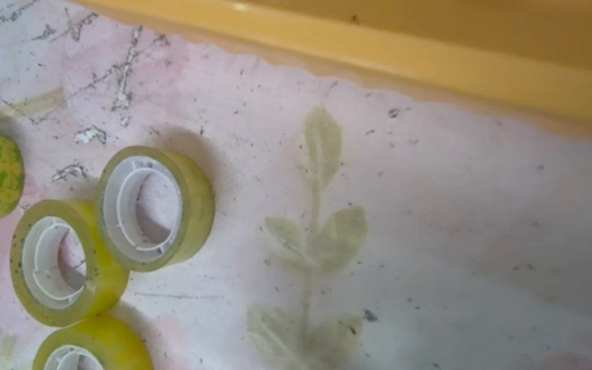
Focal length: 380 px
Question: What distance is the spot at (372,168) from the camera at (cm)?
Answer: 12.8

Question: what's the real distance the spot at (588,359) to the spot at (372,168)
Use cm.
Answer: 7.5

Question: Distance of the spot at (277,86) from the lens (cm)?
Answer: 13.7

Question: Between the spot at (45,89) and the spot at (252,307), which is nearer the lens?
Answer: spot at (252,307)

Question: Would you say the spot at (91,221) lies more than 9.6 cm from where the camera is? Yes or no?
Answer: Yes.

